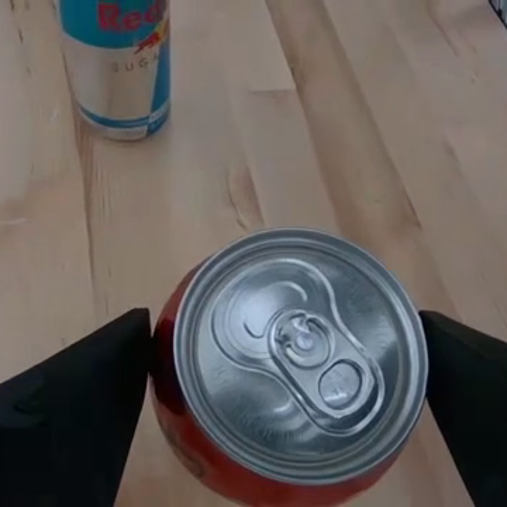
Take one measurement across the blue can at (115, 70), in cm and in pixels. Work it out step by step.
True span ~ 5.1 cm
Endpoints: (65, 70), (171, 70)
Span in pixels = 171 - 65 = 106 px
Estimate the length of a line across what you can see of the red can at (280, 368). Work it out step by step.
True span ~ 5.7 cm
Endpoints: (152, 368), (427, 368)
Span in pixels = 427 - 152 = 275 px
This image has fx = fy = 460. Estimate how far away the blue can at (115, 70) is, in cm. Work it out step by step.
Depth = focal length * true span / span in pixels = 460 * 5.1 / 106 = 22.1 cm
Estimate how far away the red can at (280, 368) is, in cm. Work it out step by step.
Depth = focal length * true span / span in pixels = 460 * 5.7 / 275 = 9.5 cm
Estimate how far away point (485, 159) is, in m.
0.27
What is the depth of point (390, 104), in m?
0.28
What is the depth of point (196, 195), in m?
0.23
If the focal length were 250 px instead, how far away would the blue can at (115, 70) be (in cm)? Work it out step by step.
Depth = focal length * true span / span in pixels = 250 * 5.1 / 106 = 12.0 cm
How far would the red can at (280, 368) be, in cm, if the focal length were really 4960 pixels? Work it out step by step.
Depth = focal length * true span / span in pixels = 4960 * 5.7 / 275 = 102.8 cm
